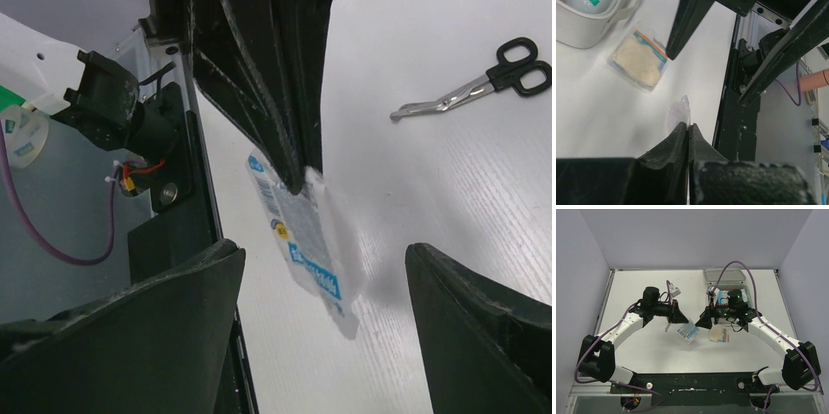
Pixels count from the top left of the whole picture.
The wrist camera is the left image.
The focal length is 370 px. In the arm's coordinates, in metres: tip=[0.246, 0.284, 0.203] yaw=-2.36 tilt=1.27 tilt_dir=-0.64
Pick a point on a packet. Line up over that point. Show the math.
Packet: at (298, 226)
Where the gripper would land: (424, 302)
Gap right in the picture ≈ -0.034 m
Gap up in the picture ≈ 0.025 m
Picture right, in the arm's axes = (cos(yaw), sin(yaw)) = (cos(-2.36), sin(-2.36)) = (-0.710, -0.704)
Picture up, in the arm's axes = (-sin(yaw), cos(yaw)) = (0.704, -0.710)
Move = gap right × picture right + gap up × picture up = -0.034 × (-0.710, -0.704) + 0.025 × (0.704, -0.710) = (0.042, 0.006) m
New position = tip + move = (0.246, 0.284) + (0.042, 0.006) = (0.288, 0.290) m
Distance to move = √(0.042² + 0.006²) = 0.042 m
Lined up to begin with (within 0.02 m)? 0.042 ≥ 0.02, so no
